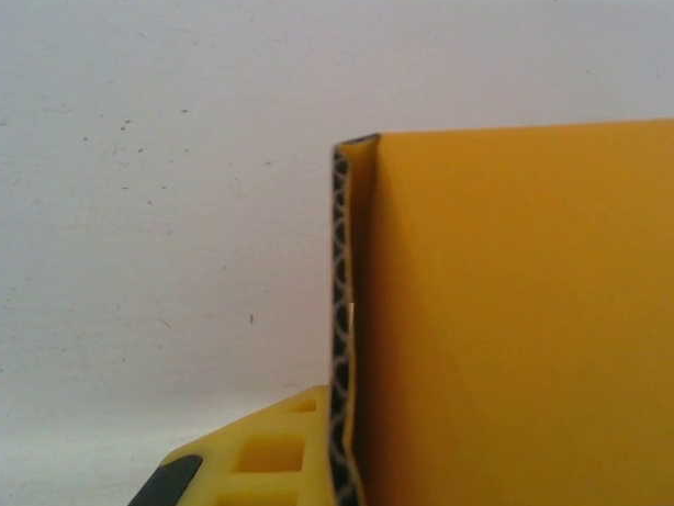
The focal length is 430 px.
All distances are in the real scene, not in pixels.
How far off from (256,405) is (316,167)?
0.240ft

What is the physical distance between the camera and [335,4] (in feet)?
0.46

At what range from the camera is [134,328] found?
0.391 ft

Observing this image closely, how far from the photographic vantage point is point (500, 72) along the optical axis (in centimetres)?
15.1

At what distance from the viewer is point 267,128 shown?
0.433 ft

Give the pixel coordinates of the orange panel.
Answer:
(528, 316)

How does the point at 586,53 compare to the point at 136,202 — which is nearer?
the point at 136,202

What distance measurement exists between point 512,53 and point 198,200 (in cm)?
12.0

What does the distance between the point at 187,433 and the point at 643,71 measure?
0.670 feet

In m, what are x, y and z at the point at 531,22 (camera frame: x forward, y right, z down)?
(0.155, 0.071, -0.084)

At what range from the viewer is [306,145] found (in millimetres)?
134

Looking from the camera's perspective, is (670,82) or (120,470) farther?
(670,82)

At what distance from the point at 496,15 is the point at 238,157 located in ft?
0.35

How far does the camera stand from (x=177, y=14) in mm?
130

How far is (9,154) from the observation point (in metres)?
0.12

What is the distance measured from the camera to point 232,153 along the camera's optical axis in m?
0.13

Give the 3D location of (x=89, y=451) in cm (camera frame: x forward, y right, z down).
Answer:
(11.4, -6.6, 5.3)

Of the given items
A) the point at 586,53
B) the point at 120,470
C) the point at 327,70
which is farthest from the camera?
the point at 586,53
